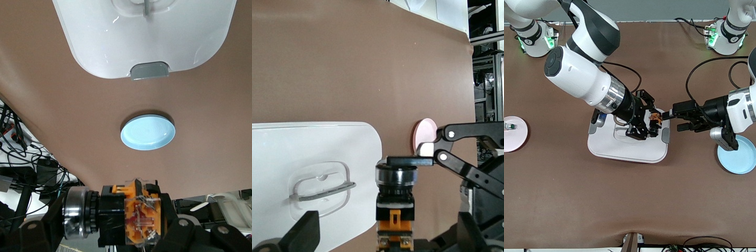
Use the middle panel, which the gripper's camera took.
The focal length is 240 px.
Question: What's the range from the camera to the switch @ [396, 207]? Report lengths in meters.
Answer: 0.160 m

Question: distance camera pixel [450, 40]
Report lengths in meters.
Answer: 1.148 m

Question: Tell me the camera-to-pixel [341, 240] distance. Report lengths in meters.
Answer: 0.456 m

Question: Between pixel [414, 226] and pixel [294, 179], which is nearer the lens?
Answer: Pixel [294, 179]

